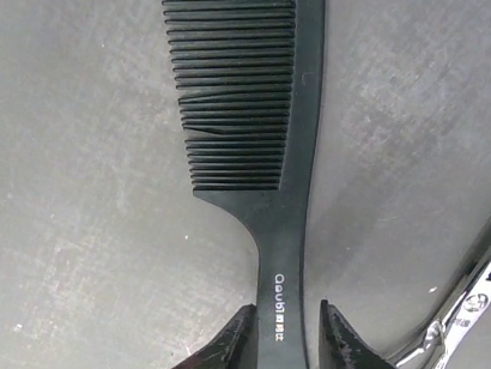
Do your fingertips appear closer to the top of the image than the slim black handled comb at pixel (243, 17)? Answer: No.
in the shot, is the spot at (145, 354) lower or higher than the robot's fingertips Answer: Lower.
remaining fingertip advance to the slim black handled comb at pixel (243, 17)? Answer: 30 mm.
